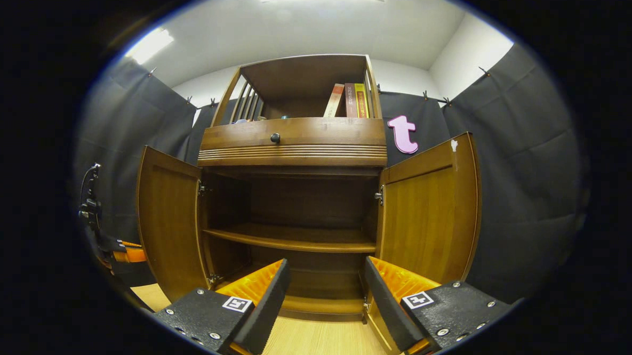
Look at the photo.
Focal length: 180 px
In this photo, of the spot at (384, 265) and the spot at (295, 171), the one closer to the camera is the spot at (384, 265).
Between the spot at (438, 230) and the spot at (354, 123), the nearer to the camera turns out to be the spot at (438, 230).
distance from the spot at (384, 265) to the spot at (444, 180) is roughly 15.0 cm
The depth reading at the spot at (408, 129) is 102.2 cm.
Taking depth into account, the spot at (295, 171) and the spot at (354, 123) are 21.9 cm apart.
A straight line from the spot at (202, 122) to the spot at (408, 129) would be 151.8 cm long.
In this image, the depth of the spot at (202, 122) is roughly 104.0 cm.
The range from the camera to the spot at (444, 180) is 17.9 cm.
